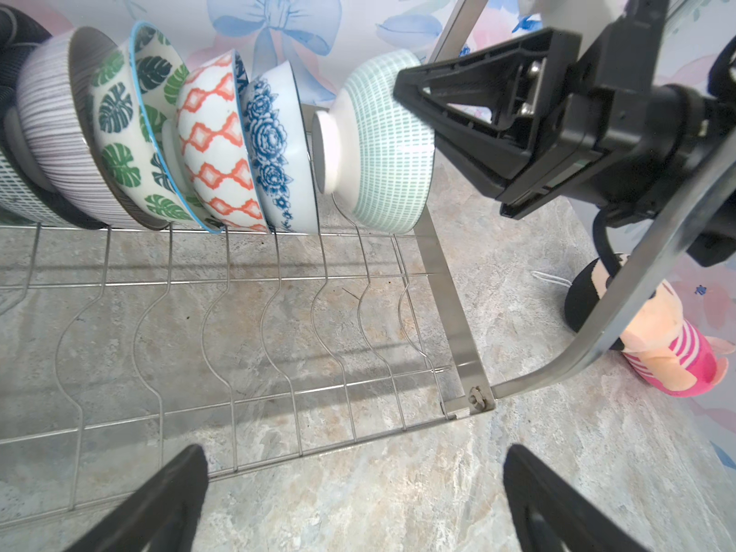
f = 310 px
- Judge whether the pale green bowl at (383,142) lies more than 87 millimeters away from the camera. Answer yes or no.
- Yes.
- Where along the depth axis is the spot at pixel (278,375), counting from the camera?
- 24.9 centimeters, roughly.
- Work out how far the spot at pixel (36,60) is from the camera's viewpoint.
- Depth: 15.5 centimeters.
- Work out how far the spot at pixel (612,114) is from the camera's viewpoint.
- Depth: 12.7 centimeters.
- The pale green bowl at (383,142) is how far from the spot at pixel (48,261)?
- Just about 26.2 centimeters.
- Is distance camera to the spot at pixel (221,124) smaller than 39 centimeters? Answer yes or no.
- Yes.
